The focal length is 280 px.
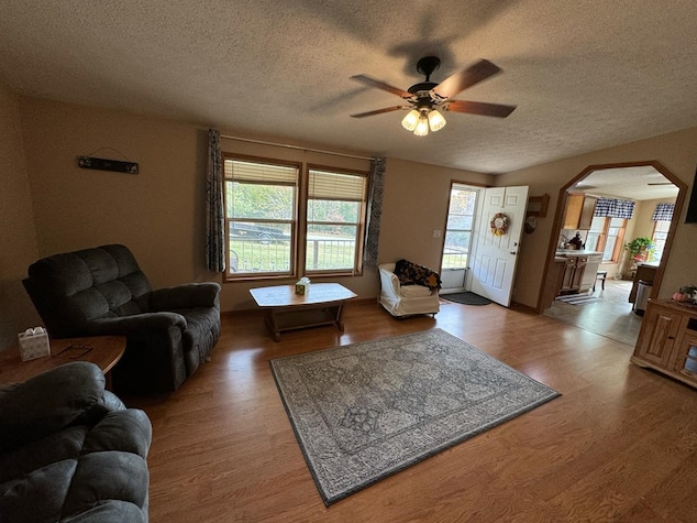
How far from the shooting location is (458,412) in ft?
6.67

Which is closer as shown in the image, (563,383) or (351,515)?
(351,515)

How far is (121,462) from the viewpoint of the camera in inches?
35.2

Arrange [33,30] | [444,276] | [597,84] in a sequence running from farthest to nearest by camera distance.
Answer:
[444,276], [597,84], [33,30]

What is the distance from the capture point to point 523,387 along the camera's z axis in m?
2.36

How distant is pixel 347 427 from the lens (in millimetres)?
1837

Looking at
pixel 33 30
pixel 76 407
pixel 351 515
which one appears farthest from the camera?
pixel 33 30

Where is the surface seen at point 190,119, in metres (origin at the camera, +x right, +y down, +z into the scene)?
(-1.62, -1.45, 2.82)

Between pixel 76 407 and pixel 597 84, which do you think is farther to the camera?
pixel 597 84

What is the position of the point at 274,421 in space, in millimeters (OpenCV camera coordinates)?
(-502, 1079, 1869)

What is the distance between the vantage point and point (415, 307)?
3.73 meters

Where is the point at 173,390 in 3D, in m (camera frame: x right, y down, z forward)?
(-1.24, 0.91, 1.95)

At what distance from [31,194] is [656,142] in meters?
6.42

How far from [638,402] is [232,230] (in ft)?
13.9

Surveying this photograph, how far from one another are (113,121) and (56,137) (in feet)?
1.52

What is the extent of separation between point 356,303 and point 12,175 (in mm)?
3757

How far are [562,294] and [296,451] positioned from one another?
19.2ft

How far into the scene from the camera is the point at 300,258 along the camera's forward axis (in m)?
3.73

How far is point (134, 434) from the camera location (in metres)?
1.01

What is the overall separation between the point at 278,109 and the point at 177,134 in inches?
45.9

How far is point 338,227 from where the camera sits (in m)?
3.98

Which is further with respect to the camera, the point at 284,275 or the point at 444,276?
the point at 444,276

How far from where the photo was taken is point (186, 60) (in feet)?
6.26
